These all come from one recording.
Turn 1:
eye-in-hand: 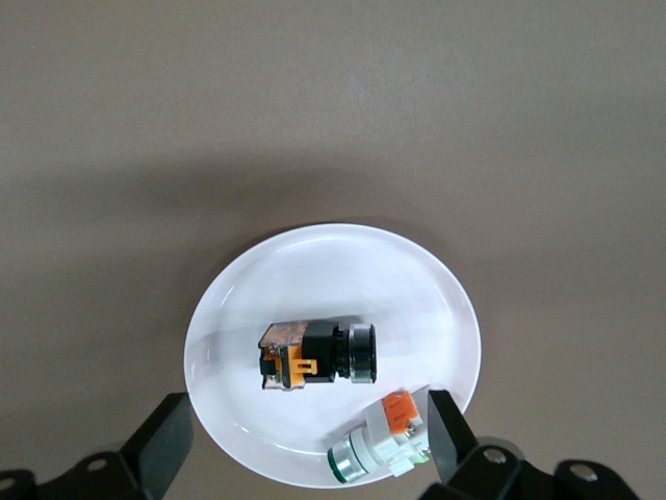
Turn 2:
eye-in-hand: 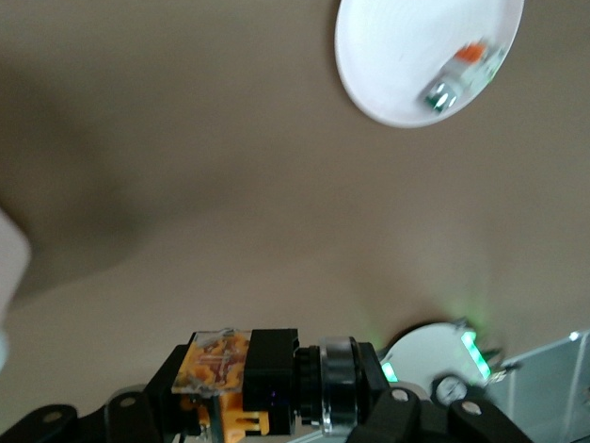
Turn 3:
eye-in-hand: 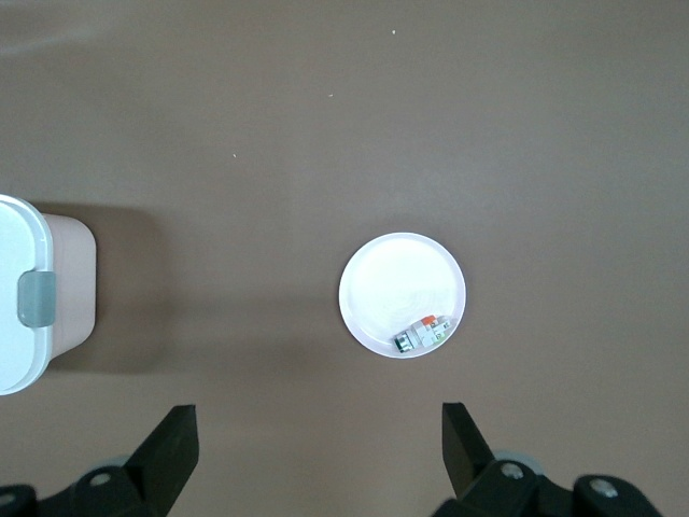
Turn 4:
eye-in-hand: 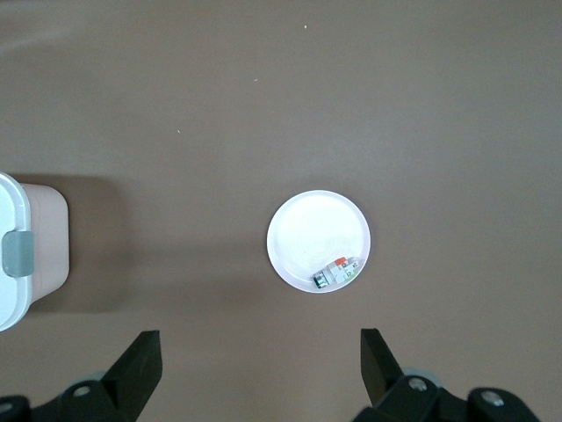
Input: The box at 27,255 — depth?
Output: The photo places the box at 27,255 at a depth of 485mm.
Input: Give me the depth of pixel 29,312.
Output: The estimated depth of pixel 29,312 from the camera is 643mm.
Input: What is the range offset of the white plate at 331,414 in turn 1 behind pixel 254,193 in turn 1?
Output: Relative to the camera, the white plate at 331,414 in turn 1 is deeper than pixel 254,193 in turn 1 by 41mm.
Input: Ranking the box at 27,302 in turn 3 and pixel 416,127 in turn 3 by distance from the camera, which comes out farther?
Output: Given the box at 27,302 in turn 3 and pixel 416,127 in turn 3, the farther one from the lens is pixel 416,127 in turn 3.
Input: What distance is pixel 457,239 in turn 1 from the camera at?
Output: Relative to the camera, pixel 457,239 in turn 1 sits at a depth of 254mm.
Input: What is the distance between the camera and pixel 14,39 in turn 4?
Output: The range from the camera to pixel 14,39 in turn 4 is 613mm.
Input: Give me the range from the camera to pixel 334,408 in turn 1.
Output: The camera is separated from pixel 334,408 in turn 1 by 278mm.
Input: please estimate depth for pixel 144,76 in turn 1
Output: The photo places pixel 144,76 in turn 1 at a depth of 216mm.
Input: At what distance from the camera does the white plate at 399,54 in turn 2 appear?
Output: The distance from the camera to the white plate at 399,54 in turn 2 comes out to 363mm.
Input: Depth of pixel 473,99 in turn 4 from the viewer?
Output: Looking through the camera, pixel 473,99 in turn 4 is about 602mm away.
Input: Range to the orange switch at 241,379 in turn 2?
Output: The distance from the camera to the orange switch at 241,379 in turn 2 is 122mm.
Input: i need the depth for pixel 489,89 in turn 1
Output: Pixel 489,89 in turn 1 sits 231mm from the camera.
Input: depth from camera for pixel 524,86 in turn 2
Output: The camera depth at pixel 524,86 in turn 2 is 409mm.
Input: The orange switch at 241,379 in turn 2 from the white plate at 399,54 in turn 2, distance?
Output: Taking depth into account, the orange switch at 241,379 in turn 2 and the white plate at 399,54 in turn 2 are 349mm apart.
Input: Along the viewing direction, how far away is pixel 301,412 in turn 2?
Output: In camera coordinates, pixel 301,412 in turn 2 has a depth of 123mm.
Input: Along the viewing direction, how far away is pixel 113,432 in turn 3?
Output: Measured from the camera, pixel 113,432 in turn 3 is 648mm away.
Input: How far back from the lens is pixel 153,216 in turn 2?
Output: Pixel 153,216 in turn 2 appears at a camera distance of 418mm.
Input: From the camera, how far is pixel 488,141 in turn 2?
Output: The distance between the lens and pixel 488,141 in turn 2 is 442mm.
